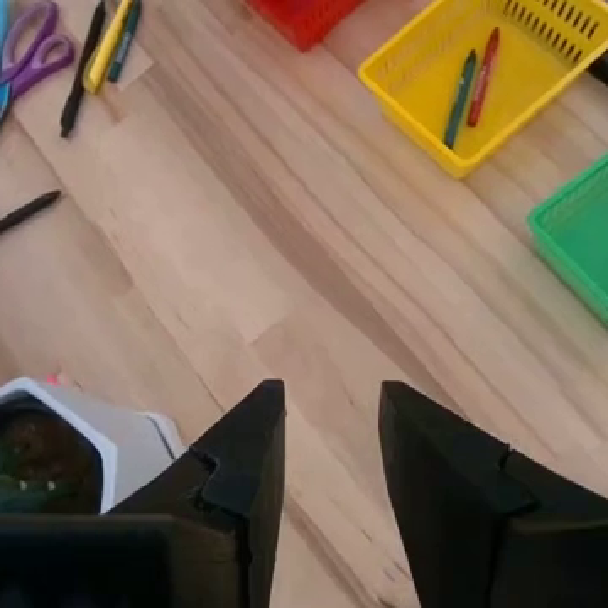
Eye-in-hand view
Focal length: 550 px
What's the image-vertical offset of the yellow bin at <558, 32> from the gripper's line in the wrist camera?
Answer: That's 106 mm up, gripper frame.
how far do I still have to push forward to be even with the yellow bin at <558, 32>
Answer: 366 mm from the fingertips.
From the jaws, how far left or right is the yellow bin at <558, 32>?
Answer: 196 mm to the right, roughly.
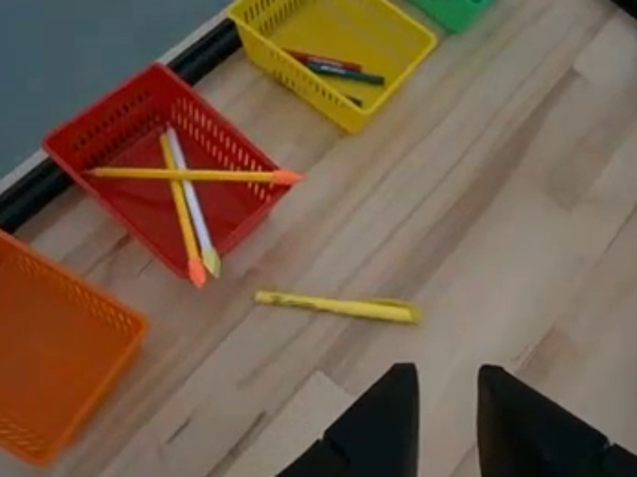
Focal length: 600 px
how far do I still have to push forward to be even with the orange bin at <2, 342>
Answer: 296 mm from the fingertips.
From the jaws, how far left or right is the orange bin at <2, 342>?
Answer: 302 mm to the left, roughly.
